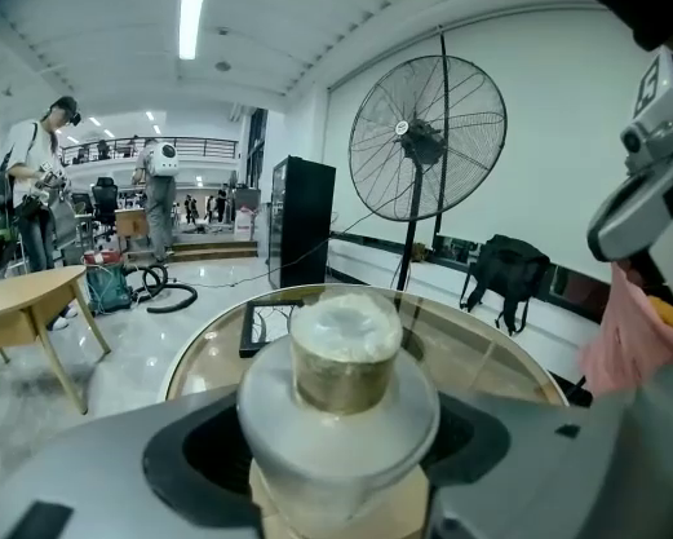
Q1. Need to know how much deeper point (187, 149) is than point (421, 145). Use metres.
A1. 4.97 m

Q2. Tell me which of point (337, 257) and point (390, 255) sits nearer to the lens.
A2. point (390, 255)

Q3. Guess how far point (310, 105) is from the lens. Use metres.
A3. 2.36 m

